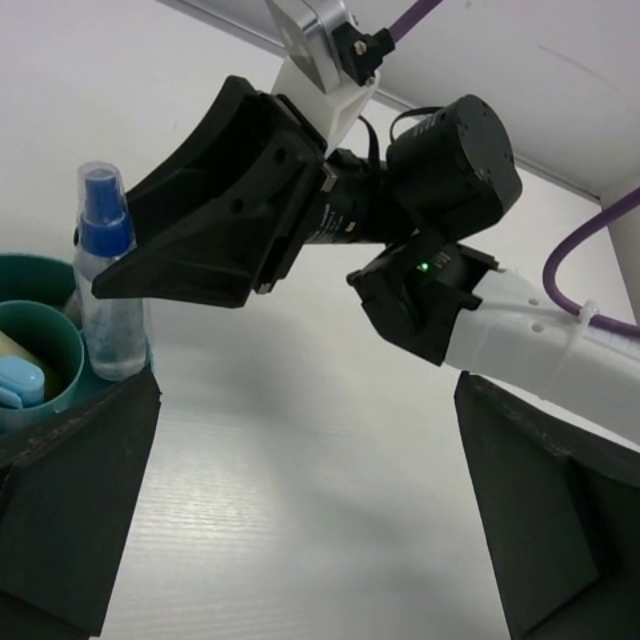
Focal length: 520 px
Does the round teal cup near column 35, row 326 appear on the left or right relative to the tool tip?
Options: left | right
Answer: left
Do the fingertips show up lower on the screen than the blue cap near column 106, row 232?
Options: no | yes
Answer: yes
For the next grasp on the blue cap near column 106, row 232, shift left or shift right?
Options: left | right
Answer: left
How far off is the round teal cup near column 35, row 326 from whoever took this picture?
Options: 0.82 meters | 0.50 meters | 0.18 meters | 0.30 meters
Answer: 0.30 meters
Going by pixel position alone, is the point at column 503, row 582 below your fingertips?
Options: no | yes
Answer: yes
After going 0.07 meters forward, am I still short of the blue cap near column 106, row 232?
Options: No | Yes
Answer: Yes
